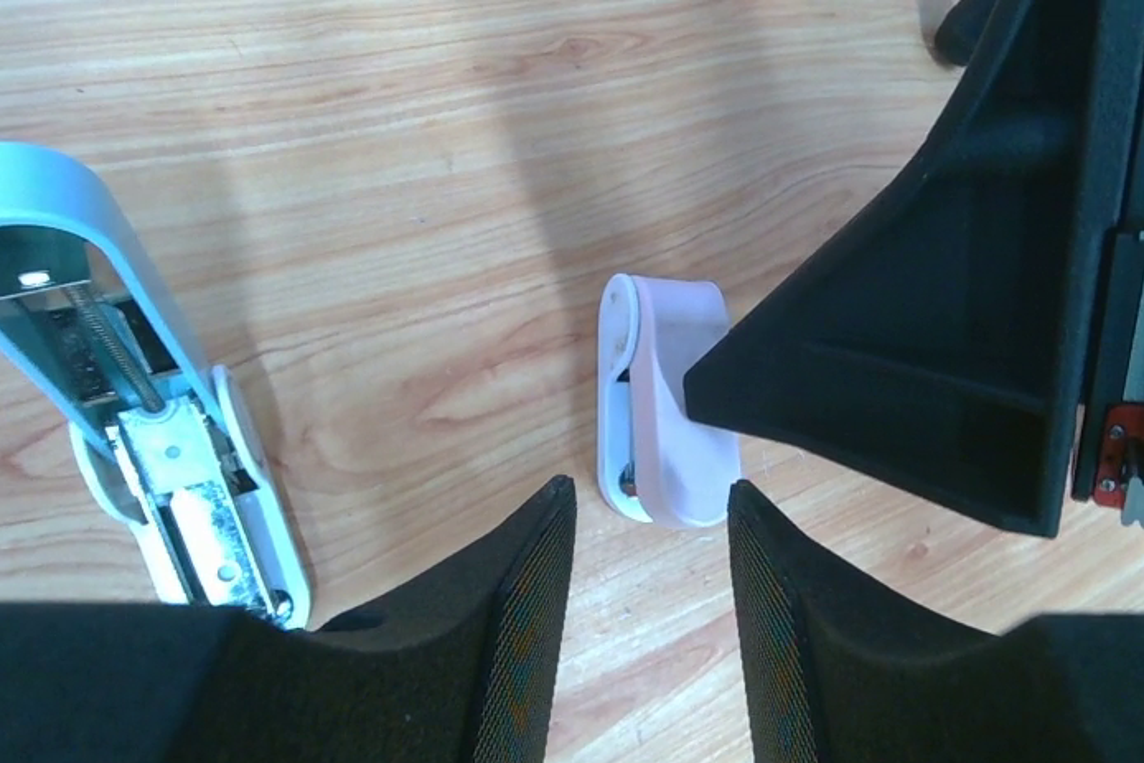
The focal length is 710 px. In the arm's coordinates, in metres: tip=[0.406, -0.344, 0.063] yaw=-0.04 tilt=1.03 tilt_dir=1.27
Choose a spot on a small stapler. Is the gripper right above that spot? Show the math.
Small stapler: at (50, 279)
Spot straight below the gripper: (576, 485)
Gap right in the image: about -0.101 m
Gap up in the image: about 0.030 m
Image right, in the arm's axes = (cos(yaw), sin(yaw)) = (cos(-0.04), sin(-0.04)) = (0.999, -0.040)
Image up, in the arm's axes = (-sin(yaw), cos(yaw)) = (0.040, 0.999)
Move = gap right * image right + gap up * image up = -0.101 * (0.999, -0.040) + 0.030 * (0.040, 0.999) = (-0.100, 0.034) m
Target = tip + move = (0.406, -0.344) + (-0.100, 0.034) = (0.306, -0.310) m
Distance to move = sqrt((-0.100)^2 + 0.034^2) = 0.106 m
Lined up (within 0.02 m)? 0.106 >= 0.02, so no
